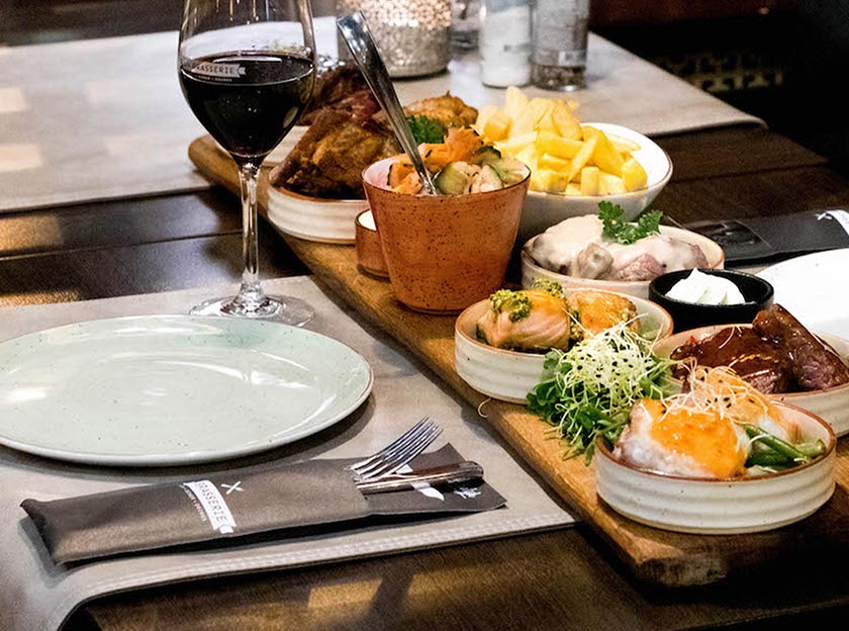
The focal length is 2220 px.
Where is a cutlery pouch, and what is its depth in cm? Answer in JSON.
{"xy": [236, 510], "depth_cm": 116.2}
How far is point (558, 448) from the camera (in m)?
1.225
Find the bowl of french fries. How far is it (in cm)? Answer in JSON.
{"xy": [573, 160], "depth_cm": 153.6}
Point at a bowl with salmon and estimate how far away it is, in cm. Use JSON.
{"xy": [537, 331], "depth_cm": 127.0}
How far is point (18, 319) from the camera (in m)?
1.491
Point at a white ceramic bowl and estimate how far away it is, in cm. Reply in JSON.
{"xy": [721, 493], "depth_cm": 111.0}
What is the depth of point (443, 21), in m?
2.174
